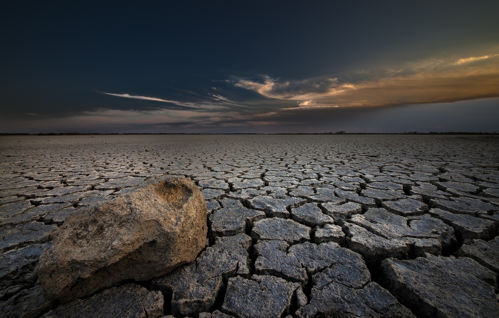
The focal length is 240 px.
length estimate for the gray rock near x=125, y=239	36.0cm
